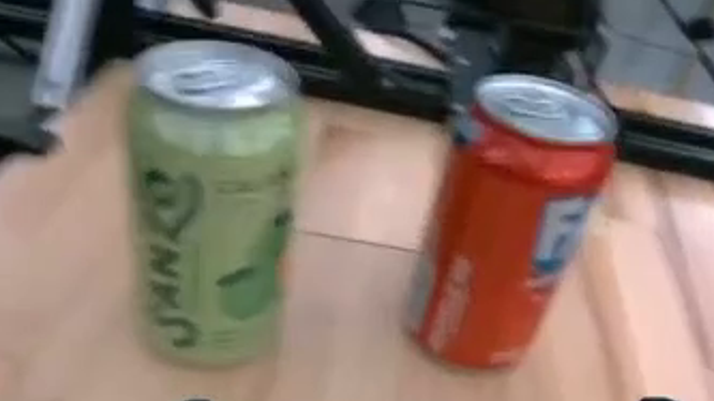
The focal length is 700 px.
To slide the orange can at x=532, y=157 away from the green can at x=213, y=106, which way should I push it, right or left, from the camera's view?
right

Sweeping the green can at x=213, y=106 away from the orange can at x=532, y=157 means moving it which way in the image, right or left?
left

